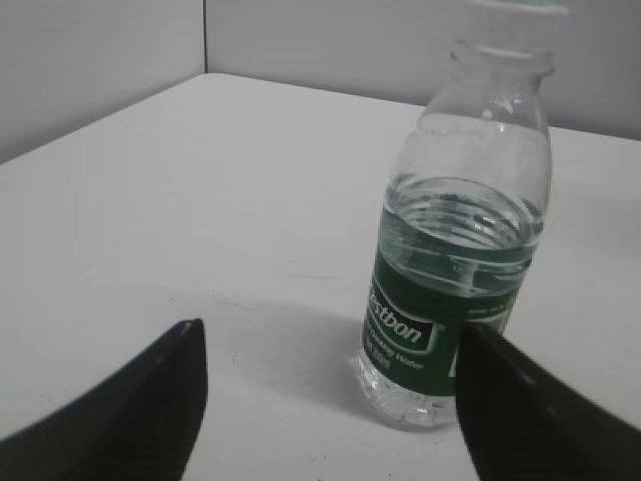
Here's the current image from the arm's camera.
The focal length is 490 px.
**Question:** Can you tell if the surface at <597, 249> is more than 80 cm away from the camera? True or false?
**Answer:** false

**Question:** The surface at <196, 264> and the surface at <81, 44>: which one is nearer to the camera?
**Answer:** the surface at <196, 264>

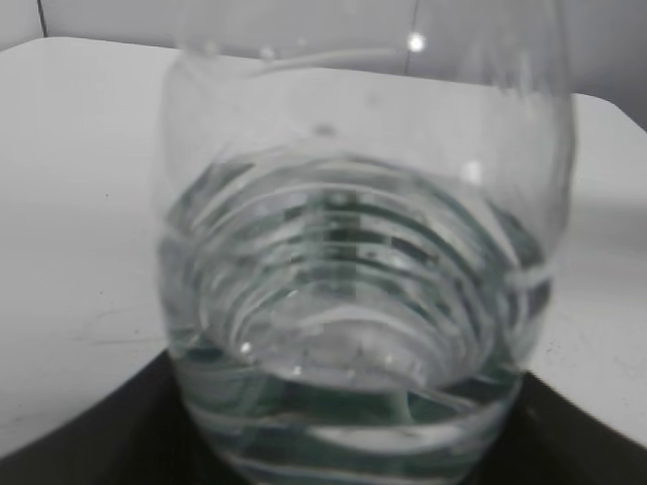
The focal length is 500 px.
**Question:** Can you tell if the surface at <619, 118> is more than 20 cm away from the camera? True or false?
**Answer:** true

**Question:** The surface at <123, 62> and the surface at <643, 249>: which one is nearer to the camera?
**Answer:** the surface at <643, 249>

